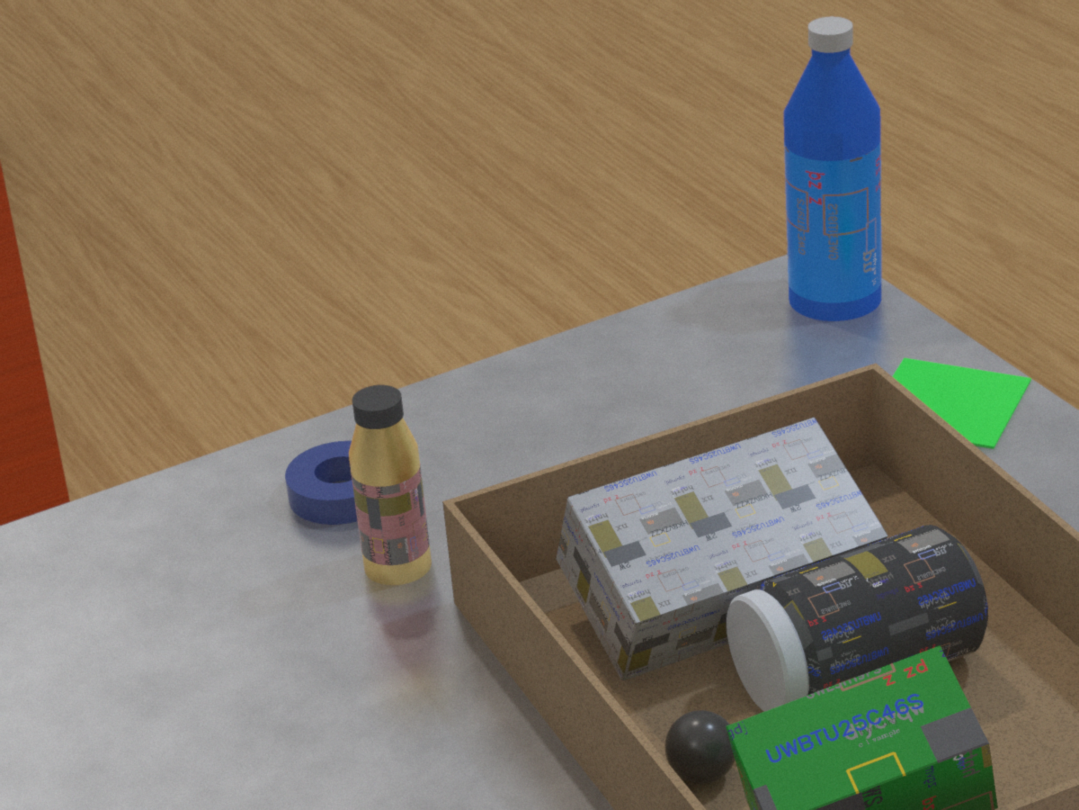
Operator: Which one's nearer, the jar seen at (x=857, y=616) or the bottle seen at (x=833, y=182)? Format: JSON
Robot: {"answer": "jar"}
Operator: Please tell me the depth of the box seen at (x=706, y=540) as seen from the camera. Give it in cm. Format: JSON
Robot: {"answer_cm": 150}
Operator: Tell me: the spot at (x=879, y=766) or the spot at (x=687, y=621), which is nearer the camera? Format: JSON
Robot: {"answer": "spot at (x=879, y=766)"}
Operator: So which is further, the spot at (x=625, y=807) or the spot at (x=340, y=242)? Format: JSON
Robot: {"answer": "spot at (x=340, y=242)"}
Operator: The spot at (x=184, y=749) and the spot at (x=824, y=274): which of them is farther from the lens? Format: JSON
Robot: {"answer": "spot at (x=824, y=274)"}
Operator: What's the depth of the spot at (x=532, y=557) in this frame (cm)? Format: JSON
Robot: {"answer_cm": 160}
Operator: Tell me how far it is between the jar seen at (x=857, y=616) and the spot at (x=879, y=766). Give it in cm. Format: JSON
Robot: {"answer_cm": 17}
